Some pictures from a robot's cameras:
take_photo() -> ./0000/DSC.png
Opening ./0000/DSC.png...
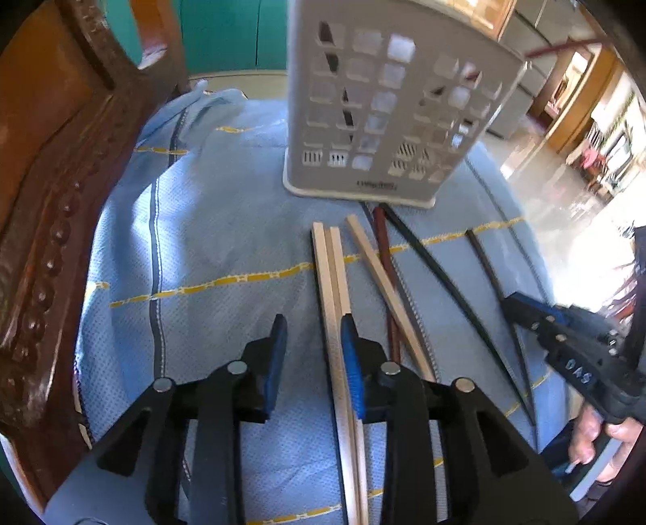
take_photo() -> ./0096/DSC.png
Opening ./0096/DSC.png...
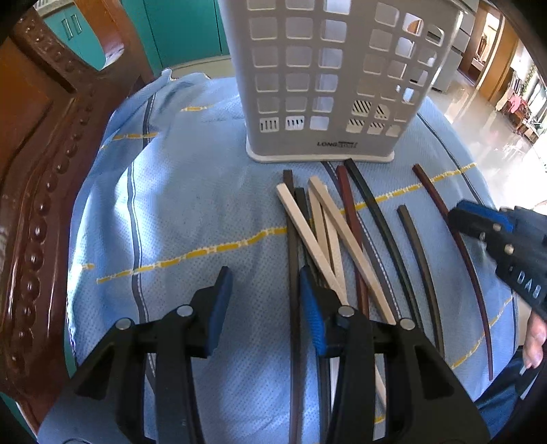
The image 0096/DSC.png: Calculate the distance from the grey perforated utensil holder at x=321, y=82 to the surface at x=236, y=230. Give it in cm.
~10.8 centimetres

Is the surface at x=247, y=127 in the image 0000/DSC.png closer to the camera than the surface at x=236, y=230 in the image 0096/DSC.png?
no

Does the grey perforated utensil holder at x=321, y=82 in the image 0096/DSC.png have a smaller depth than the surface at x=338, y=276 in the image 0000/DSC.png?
yes

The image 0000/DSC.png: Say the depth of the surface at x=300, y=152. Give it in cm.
~15.6 centimetres

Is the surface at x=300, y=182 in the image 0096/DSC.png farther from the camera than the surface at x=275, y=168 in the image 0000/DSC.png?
no

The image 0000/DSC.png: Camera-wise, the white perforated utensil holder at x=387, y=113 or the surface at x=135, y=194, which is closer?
the white perforated utensil holder at x=387, y=113

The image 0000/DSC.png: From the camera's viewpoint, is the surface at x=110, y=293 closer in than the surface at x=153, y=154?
yes

